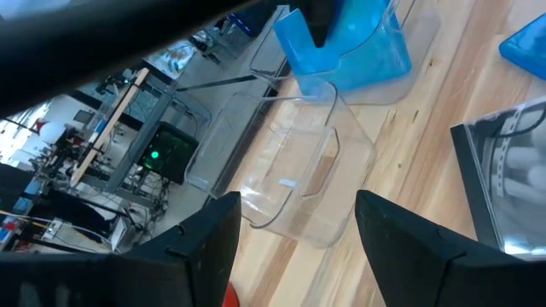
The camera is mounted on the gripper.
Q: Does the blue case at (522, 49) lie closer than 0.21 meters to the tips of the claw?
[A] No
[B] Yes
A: A
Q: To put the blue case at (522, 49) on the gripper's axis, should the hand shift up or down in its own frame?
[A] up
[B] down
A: A
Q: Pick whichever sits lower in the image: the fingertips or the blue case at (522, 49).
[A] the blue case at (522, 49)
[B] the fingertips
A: B
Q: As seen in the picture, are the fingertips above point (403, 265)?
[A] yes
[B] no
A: A
